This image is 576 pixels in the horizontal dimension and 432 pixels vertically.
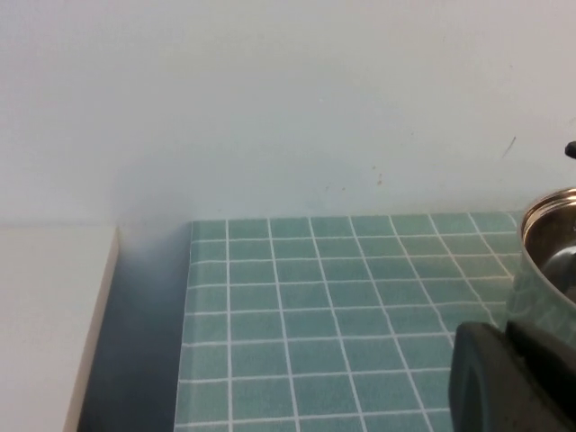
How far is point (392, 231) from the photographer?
25.59 inches

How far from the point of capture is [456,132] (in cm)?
63.2

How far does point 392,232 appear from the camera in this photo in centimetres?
65.0

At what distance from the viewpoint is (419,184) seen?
66.4 centimetres

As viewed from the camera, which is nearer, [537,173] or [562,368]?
[562,368]

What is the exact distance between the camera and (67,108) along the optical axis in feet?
1.84

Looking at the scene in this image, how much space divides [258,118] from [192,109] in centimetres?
7.1

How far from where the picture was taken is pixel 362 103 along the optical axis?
596mm

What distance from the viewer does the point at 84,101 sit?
0.56 metres

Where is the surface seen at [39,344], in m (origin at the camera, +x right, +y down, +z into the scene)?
(-0.214, 0.105, 0.477)

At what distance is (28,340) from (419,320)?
35.5 cm

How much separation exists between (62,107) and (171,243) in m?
0.20

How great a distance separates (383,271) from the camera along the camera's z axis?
1.915 feet

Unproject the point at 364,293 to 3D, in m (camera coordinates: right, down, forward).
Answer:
(0.081, 0.071, 0.550)

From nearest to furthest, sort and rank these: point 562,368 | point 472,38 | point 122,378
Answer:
1. point 562,368
2. point 472,38
3. point 122,378

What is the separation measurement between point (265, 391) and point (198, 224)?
264 millimetres

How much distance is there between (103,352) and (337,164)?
0.41 metres

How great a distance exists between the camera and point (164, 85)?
0.56 metres

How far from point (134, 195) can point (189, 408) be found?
28.6 centimetres

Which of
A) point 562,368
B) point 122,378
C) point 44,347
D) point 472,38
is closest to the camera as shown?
point 562,368

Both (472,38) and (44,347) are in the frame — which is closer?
(44,347)

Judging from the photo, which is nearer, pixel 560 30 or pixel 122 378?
pixel 560 30

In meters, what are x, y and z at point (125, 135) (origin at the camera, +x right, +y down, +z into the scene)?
(-0.170, -0.094, 0.583)
